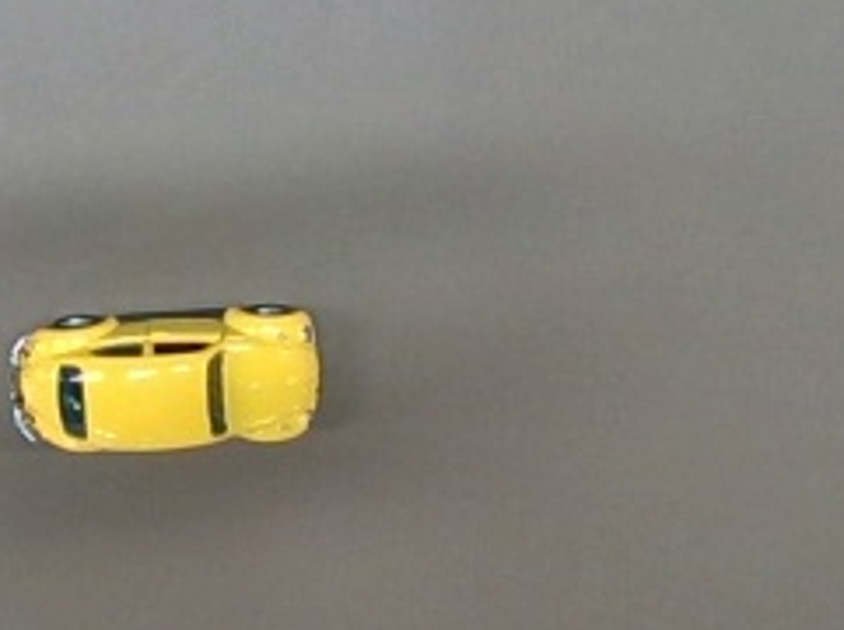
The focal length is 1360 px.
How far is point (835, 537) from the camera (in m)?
0.522
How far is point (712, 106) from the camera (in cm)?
48.4
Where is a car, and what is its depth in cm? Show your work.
Pixel: (169, 386)
Endpoints: (11, 390), (319, 374)
Size in the image = √((319 - 11)² + (390 - 374)²) = 308 px
Real size ≈ 10.9 cm
Distance from the camera = focal length × real size / size in the image = 1360 × 10.9 / 308 = 48.1 cm
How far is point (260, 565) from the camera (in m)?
0.515
